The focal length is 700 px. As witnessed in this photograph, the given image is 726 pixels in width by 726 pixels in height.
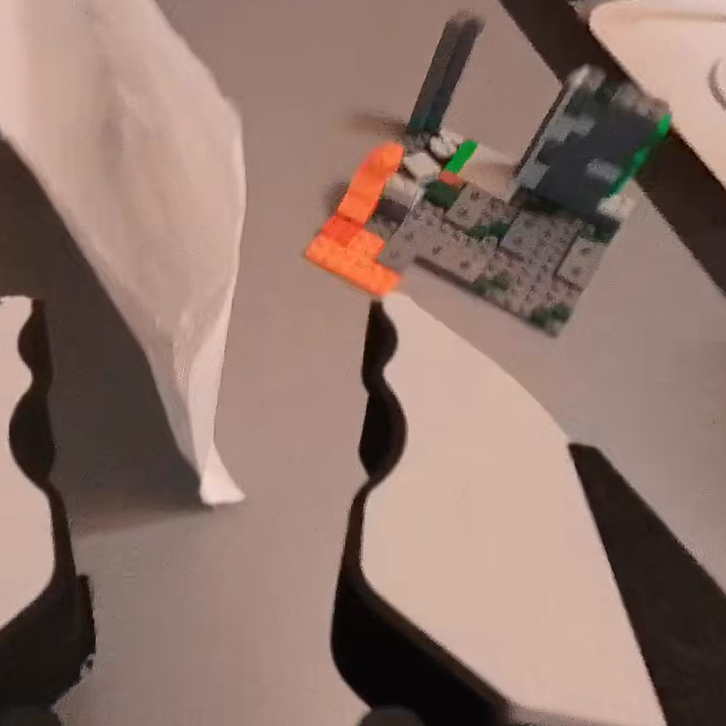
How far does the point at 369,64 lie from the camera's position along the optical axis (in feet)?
1.52

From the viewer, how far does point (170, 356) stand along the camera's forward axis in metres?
0.19

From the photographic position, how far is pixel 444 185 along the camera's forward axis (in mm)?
411

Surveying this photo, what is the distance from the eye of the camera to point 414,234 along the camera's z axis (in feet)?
1.27

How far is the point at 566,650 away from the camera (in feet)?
0.24

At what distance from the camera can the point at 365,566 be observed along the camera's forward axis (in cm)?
7.7

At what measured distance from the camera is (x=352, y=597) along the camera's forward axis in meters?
0.07

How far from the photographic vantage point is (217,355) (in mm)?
204

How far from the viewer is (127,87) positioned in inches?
7.12
